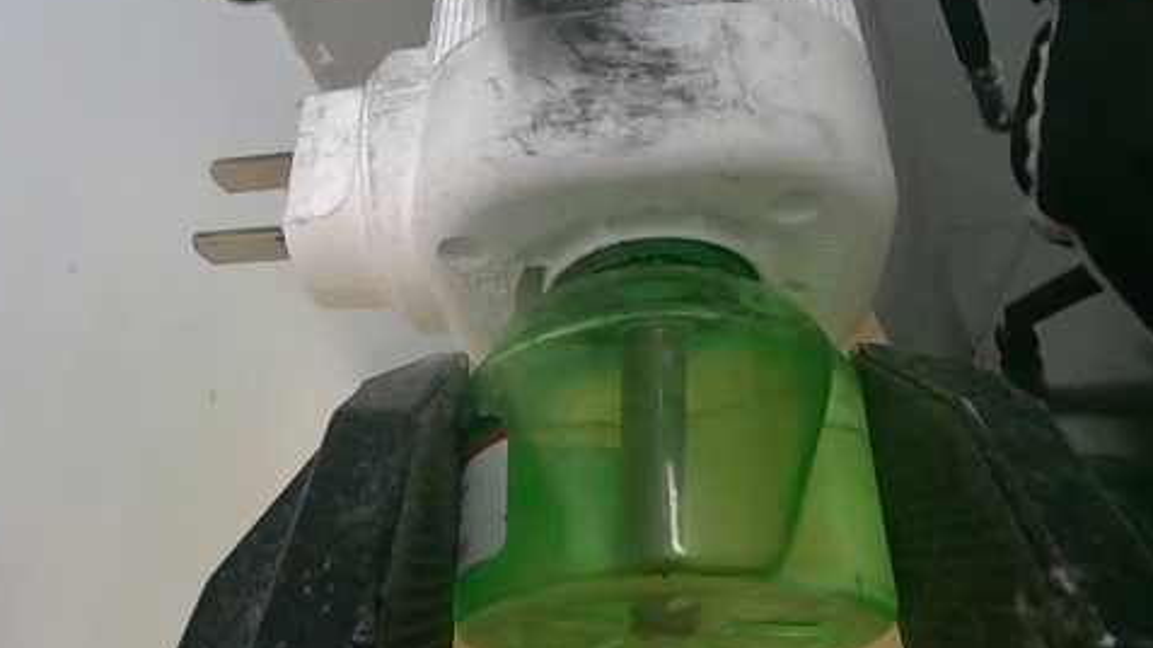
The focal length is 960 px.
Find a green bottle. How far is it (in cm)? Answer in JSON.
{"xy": [673, 506], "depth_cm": 7.3}
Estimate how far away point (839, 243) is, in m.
0.098
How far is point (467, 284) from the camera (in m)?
0.100
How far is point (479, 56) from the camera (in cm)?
9.6
